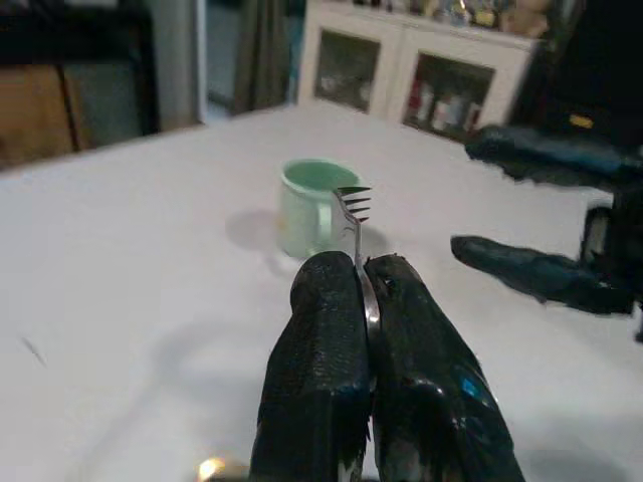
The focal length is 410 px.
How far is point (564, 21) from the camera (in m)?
1.124
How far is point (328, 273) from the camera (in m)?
0.077
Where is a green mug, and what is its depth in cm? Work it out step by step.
Pixel: (308, 180)
Edge pixels: (290, 254), (327, 160)
Apparent size = √((327 − 290)² + (254 − 160)²) = 101 px
Real size ≈ 10.4 cm
Depth = focal length × real size ÷ apparent size = 410 × 10.4 ÷ 101 = 42.2 cm
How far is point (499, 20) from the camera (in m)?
1.153
